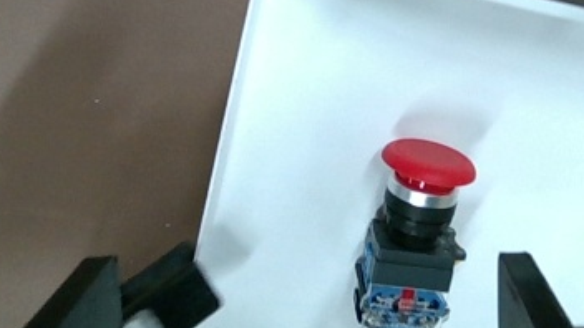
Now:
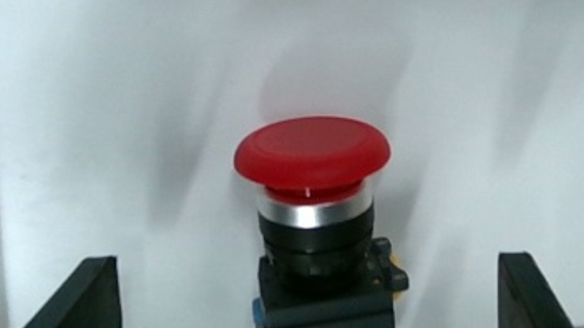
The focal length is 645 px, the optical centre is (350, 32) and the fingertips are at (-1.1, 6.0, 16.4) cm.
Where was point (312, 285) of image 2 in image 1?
[407, 241]
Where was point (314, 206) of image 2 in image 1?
[422, 194]
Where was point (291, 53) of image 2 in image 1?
[427, 97]
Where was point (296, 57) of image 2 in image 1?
[430, 100]
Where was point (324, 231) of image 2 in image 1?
[424, 210]
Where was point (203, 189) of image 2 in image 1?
[348, 165]
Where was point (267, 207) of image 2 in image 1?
[393, 186]
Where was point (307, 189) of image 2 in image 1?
[422, 183]
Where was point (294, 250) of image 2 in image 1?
[404, 217]
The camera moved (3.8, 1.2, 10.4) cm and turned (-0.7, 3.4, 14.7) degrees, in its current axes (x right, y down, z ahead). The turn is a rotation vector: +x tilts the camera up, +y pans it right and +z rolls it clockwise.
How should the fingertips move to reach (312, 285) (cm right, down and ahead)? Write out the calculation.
In image 1: (407, 241)
Lens distortion: small
Without the rotation = (407, 241) rotated by (0.7, -3.4, -14.7) degrees = (418, 215)
Parallax in x = 418 - 312 = 106 px
Pixels from centre = 418 - 350 = 68 px
Depth = (focal length · move right - pixels from centre · move ahead) / parallax = (645 · 3.8 - 68 · 10.4) / 106 = (2451 - 707.2) / 106 = 1743.8 / 106 = 16.5 cm
Right of the camera = (x - centre x) · depth / focal length = (312 - 350) · 16.5 / 645 = -1.0 cm
Down from the camera = (y - centre y) · depth / focal length = (285 - 32) · 16.5 / 645 = 6.5 cm
Offset = (right, down, depth) - fingertips = (-1.0, 6.5, 16.5) - (-1.1, 6.0, 16.4) = (0.1, 0.5, 0.1) cm
Would the fingertips close on that exact spot? yes
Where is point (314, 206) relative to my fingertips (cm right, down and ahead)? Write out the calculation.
In image 1: (422, 194)
Lens distortion: small
Without the rotation = (422, 194) rotated by (0.7, -3.4, -14.7) degrees = (421, 166)
Parallax in x = 421 - 314 = 107 px
Pixels from centre = 421 - 350 = 71 px
Depth = (focal length · move right - pixels from centre · move ahead) / parallax = (645 · 3.8 - 71 · 10.4) / 107 = (2451 - 738.4) / 107 = 1712.6 / 107 = 16.0 cm
Right of the camera = (x - centre x) · depth / focal length = (314 - 350) · 16.0 / 645 = -0.9 cm
Down from the camera = (y - centre y) · depth / focal length = (206 - 32) · 16.0 / 645 = 4.3 cm
Offset = (right, down, depth) - fingertips = (-0.9, 4.3, 16.0) - (-1.1, 6.0, 16.4) = (0.2, -1.7, -0.4) cm
Would the fingertips close on that exact spot? maybe
